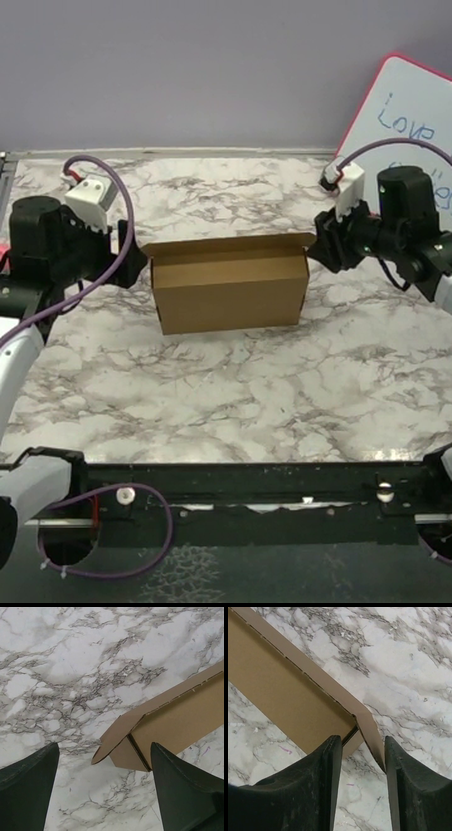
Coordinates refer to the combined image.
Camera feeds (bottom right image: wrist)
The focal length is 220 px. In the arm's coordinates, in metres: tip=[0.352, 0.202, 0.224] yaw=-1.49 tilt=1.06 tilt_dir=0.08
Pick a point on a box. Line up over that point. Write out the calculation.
Box: pixel (272, 676)
Going straight down, the gripper lands at: (369, 747)
Error right in the image ≈ -0.078 m
Error up in the image ≈ 0.055 m
Image right, in the arm's axes = (cos(yaw), sin(yaw)) = (cos(-1.49), sin(-1.49)) = (0.081, -0.997)
Image up, in the arm's axes = (-sin(yaw), cos(yaw)) = (0.997, 0.081)
Move = error right × image right + error up × image up = -0.078 × (0.081, -0.997) + 0.055 × (0.997, 0.081) = (0.049, 0.082) m
New position = tip + move = (0.352, 0.202) + (0.049, 0.082) = (0.401, 0.284) m
Length of the move = √(0.049² + 0.082²) = 0.096 m
Lined up before moving (within 0.02 m)? 0.096 ≥ 0.02, so no
